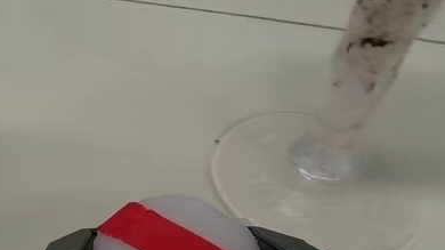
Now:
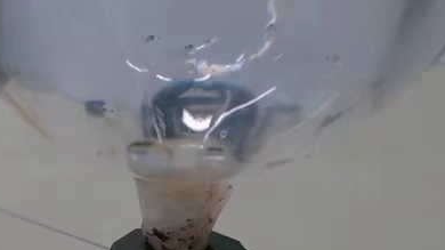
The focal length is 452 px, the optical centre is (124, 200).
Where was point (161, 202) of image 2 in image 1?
moved
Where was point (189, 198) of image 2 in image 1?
moved
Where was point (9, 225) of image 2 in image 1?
out of view
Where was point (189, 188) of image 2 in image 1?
moved
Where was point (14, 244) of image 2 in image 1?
out of view
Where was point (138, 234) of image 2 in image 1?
on the gripper
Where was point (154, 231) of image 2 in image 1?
on the gripper
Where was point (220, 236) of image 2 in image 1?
on the gripper
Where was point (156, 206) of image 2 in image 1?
moved
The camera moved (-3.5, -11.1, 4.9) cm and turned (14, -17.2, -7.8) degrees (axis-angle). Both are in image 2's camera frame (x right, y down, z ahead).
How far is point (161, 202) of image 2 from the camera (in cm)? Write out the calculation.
Same point in image 1: it moved, so can't triangulate
Depth ≈ 7.5 cm
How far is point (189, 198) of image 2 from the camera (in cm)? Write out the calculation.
Same point in image 1: it moved, so can't triangulate
Depth ≈ 7.4 cm
